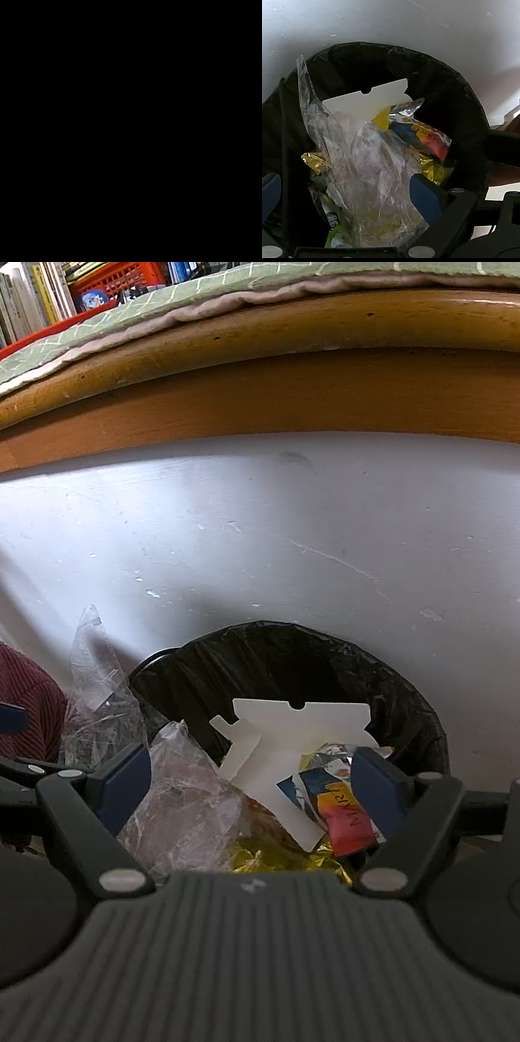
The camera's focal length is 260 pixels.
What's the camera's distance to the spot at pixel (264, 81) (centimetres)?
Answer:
36.0 cm.
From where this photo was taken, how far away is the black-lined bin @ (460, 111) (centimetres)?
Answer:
35.2 cm.
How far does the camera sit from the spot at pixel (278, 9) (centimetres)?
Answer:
24.0 cm.
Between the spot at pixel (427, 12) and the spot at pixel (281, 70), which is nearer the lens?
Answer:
The spot at pixel (427, 12).
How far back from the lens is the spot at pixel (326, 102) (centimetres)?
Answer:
35.2 cm.
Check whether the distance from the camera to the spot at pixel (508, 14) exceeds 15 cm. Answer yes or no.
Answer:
Yes.
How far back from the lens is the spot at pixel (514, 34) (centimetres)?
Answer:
36.4 cm.
